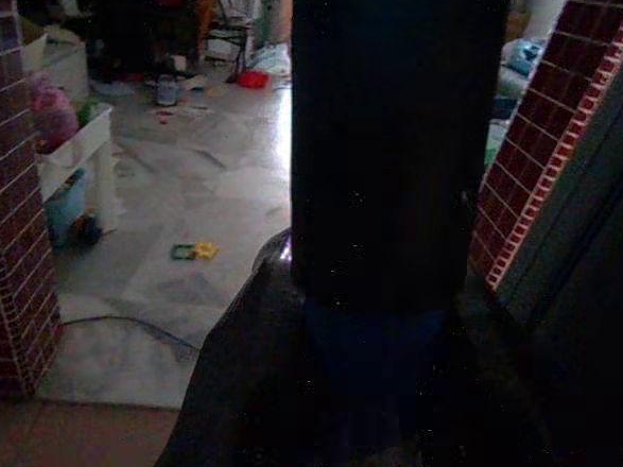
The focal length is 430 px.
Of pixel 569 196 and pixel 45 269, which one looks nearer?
pixel 569 196

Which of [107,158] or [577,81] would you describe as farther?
[107,158]

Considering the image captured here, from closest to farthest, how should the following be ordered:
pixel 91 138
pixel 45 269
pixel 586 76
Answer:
pixel 586 76
pixel 45 269
pixel 91 138

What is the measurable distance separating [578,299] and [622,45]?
429 millimetres

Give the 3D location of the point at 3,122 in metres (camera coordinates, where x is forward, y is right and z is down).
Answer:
(0.652, -0.467, -0.169)

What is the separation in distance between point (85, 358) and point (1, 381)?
6.37 inches

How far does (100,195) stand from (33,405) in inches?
23.86

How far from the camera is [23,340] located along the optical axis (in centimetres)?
80.9

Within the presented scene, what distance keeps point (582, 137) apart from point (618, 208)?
0.467ft

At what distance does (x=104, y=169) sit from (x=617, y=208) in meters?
1.224

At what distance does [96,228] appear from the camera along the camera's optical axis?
127.0 cm

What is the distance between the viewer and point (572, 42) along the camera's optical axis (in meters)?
0.668

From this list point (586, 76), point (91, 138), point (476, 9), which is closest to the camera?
point (476, 9)

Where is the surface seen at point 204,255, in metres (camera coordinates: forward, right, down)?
(1.346, -0.333, 0.067)

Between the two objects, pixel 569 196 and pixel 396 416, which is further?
pixel 569 196

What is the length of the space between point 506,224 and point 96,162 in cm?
105.9

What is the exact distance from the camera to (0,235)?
68.1 cm

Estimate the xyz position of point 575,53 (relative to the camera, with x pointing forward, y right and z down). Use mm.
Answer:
(659, 411, -280)

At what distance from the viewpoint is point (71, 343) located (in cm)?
99.8

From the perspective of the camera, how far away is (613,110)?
1.979ft

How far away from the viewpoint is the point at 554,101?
694 millimetres

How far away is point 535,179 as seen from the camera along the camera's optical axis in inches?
28.38

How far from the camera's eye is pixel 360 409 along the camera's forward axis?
2.65 inches
